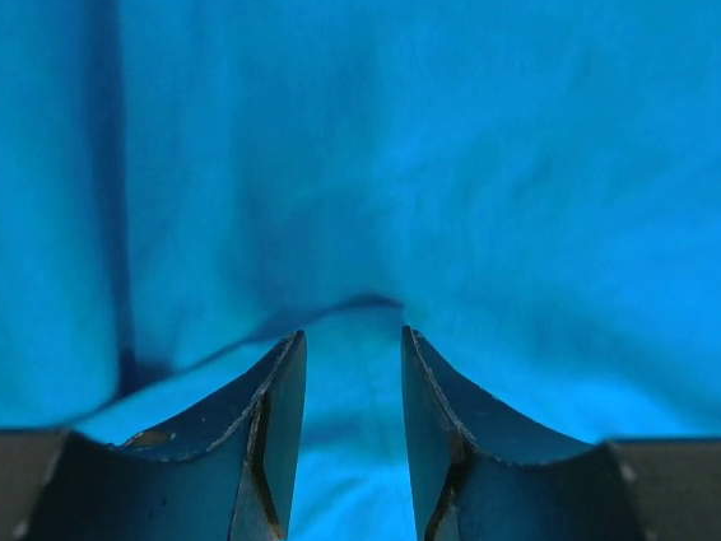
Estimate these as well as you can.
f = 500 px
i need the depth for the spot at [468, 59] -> 13.0 cm
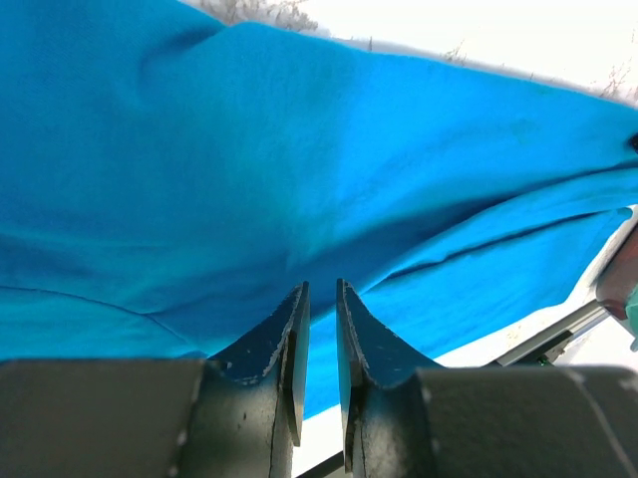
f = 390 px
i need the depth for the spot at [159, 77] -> 9.7 cm
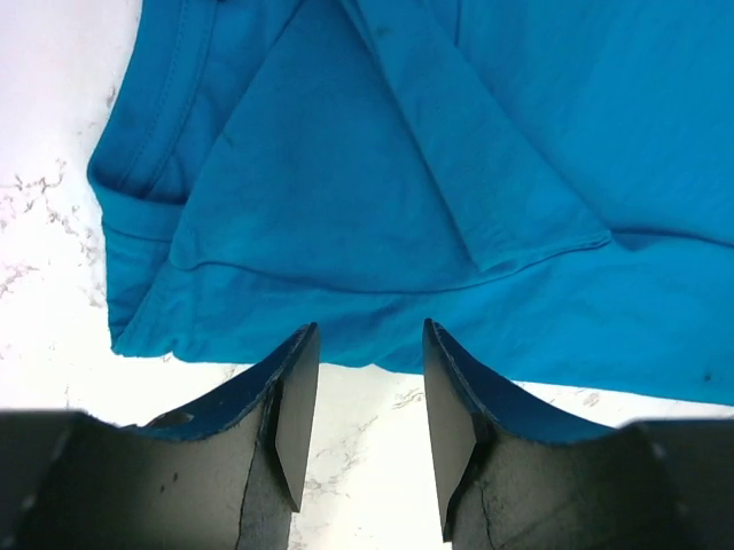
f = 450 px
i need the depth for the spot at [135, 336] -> 18.2 cm
